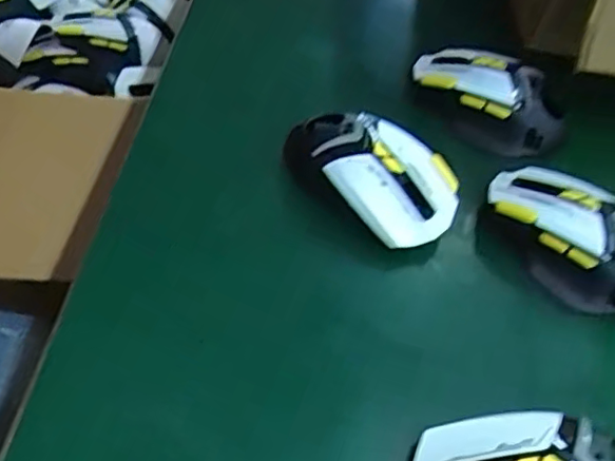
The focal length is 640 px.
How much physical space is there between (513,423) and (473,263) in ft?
0.378

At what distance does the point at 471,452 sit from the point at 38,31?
59.4cm

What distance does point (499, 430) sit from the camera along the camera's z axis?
297 millimetres

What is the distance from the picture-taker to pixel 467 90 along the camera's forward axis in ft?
1.429

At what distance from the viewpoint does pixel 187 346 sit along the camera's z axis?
1.158ft

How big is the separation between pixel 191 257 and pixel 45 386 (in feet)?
0.348

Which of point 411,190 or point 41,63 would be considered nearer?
point 411,190

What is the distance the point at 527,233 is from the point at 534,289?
0.033m

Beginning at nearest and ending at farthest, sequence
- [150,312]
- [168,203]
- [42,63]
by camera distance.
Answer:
[150,312] → [168,203] → [42,63]

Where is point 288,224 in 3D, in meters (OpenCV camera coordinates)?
(-0.012, -0.004, 0.393)

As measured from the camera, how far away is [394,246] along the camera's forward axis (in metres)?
0.379

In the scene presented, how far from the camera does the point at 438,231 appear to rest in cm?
38.2

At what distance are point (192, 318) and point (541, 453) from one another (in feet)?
0.643

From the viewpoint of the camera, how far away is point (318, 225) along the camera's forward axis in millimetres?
391

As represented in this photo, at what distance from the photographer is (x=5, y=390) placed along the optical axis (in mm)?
431

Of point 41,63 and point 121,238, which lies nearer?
point 121,238

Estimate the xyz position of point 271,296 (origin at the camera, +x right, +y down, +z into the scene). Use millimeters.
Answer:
(-21, 38, 371)

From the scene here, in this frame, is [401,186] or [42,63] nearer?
[401,186]

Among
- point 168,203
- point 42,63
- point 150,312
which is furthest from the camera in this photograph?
point 42,63

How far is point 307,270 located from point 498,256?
116 millimetres

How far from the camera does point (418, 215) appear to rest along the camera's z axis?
381mm

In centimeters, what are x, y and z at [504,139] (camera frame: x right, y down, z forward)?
(13.7, -6.3, 44.3)

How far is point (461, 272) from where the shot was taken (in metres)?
0.385
